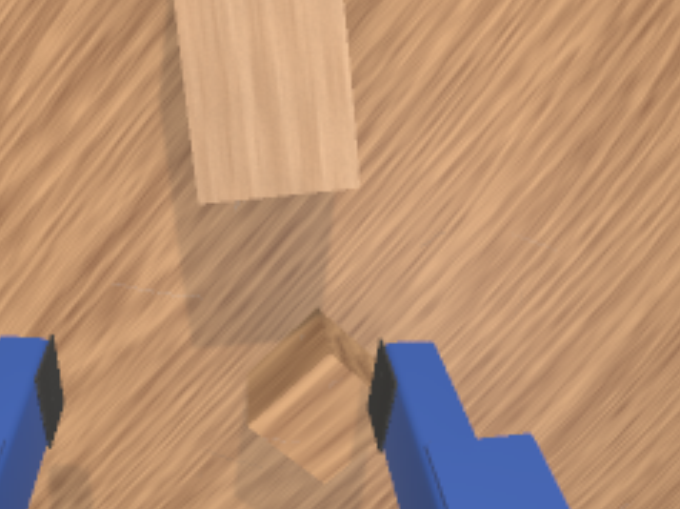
Q: Say the depth of the cube near [315, 396]. Give it in inches.
A: 6.7 inches
Q: in the picture how much farther away the spot at pixel [481, 401] is than the spot at pixel [10, 115]
Give it in inches.
A: 2.0 inches
Q: What distance separates the block near [261, 35] from the spot at pixel [50, 7]? Give it in inches.
A: 2.7 inches
Q: What depth does the camera see the block near [261, 35] at? Give it in inches.
A: 5.4 inches
Q: Which is more close to camera, the spot at pixel [50, 7] or the spot at pixel [235, 430]?
A: the spot at pixel [50, 7]
Q: Straight-line distance, the cube near [315, 396] to the spot at pixel [158, 501]? Give it in inches.
A: 3.4 inches
